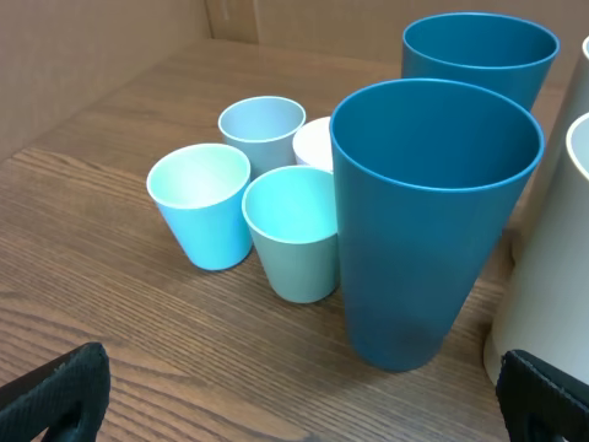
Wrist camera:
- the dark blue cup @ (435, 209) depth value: 0.151 metres.
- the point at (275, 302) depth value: 0.311 metres.
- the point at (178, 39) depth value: 0.686 metres.
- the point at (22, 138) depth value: 0.501 metres.
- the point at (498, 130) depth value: 0.191 metres.
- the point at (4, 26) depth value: 0.451 metres.
